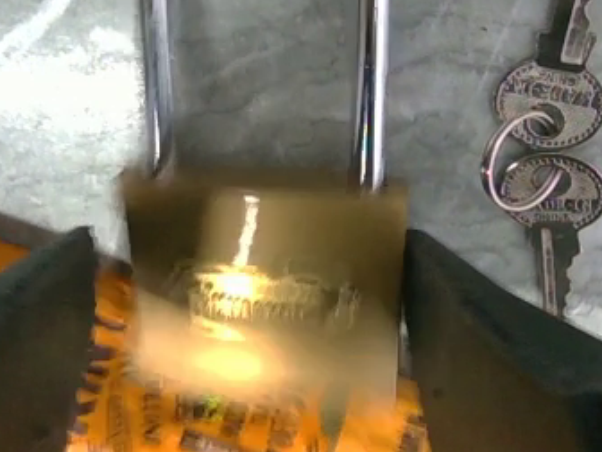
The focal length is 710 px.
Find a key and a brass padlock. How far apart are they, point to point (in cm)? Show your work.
Key: pixel (556, 85), depth ~ 13.0 cm
Brass padlock: pixel (266, 269), depth ~ 13.3 cm
Offset in the image plane ~ 6.4 cm
Depth offset = 13.3 - 13.0 = 0.3 cm
Total distance = sqrt(offset in the image plane**2 + depth offset**2) = sqrt(6.4**2 + 0.3**2) = 6.4 cm
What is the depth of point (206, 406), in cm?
15.0
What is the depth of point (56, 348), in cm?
11.7
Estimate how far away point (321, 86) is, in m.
0.139
